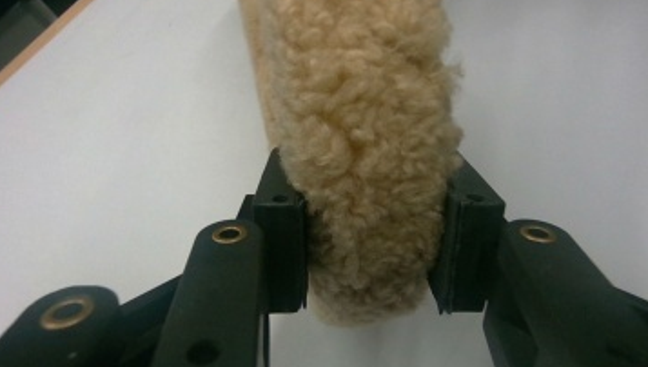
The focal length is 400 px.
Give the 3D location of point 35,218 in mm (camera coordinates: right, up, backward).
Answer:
(-179, -22, -247)

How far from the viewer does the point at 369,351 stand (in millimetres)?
138

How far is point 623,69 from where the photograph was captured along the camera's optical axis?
17.2 centimetres

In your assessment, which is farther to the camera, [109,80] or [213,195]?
[109,80]

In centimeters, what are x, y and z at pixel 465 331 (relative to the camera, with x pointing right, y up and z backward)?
(4.8, -5.0, -13.1)

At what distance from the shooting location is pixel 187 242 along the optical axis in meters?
0.20

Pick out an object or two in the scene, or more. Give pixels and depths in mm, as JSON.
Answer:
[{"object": "wool", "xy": [363, 109], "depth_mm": 82}]

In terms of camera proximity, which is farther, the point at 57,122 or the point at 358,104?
the point at 57,122

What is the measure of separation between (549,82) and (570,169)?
0.05 meters

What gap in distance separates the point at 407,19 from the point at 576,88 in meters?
0.14

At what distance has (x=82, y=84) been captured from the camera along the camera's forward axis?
342mm

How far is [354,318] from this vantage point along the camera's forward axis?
0.325 ft

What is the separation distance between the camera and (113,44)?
37.3 cm

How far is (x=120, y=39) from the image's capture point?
376 mm

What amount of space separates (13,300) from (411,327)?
20.9 cm

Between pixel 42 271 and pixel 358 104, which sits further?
pixel 42 271

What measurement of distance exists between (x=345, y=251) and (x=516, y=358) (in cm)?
4.0

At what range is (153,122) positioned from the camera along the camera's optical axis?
0.27 m
